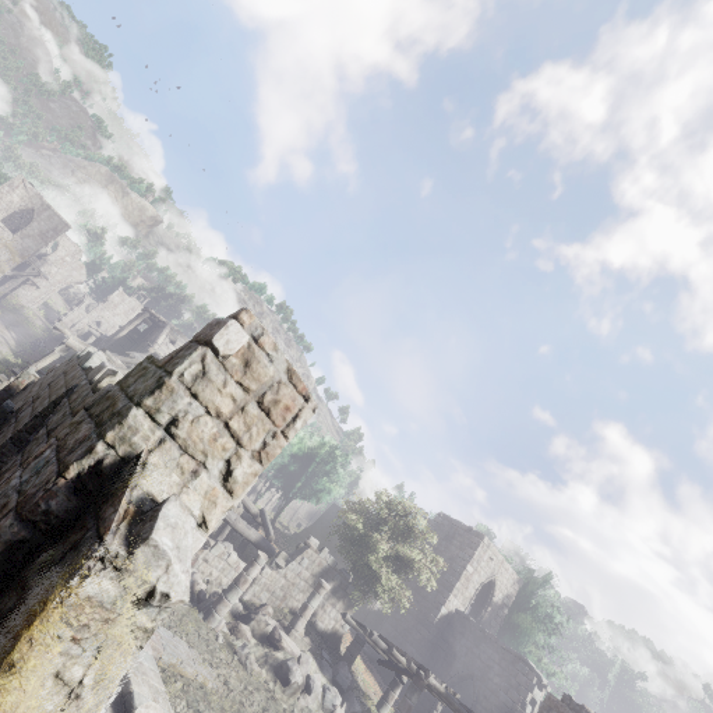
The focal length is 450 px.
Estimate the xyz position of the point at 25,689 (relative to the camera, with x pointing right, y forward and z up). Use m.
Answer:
(-1.74, 2.46, -1.74)

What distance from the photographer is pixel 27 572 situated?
10.1 ft

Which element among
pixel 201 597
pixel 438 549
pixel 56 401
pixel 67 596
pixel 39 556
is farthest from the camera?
pixel 438 549

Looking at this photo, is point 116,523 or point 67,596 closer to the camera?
point 67,596

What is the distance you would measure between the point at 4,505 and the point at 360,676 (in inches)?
988

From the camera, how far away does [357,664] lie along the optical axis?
24493 mm

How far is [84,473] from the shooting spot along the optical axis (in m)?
3.51

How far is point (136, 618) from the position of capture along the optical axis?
3.01 metres

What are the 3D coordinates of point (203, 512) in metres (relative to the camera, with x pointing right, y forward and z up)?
(-1.37, 4.07, -1.37)

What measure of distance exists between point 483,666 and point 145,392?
29390 millimetres

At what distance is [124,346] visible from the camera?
44.8 metres

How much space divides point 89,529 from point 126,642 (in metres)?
0.76

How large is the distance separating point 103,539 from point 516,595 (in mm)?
38403

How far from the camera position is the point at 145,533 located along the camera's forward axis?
3008 millimetres

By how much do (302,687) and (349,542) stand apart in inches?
390

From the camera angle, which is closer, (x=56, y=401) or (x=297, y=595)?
(x=56, y=401)

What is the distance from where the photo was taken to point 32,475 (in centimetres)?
386

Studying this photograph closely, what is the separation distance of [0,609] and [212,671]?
1392cm

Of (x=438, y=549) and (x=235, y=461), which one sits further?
(x=438, y=549)

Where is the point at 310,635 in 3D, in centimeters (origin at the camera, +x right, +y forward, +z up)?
(-207, 2061, -1215)

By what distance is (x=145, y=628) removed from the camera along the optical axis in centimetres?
306

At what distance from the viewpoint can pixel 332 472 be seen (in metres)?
33.6

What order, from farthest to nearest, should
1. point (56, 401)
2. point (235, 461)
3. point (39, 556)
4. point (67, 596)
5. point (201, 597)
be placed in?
point (201, 597) → point (56, 401) → point (235, 461) → point (39, 556) → point (67, 596)
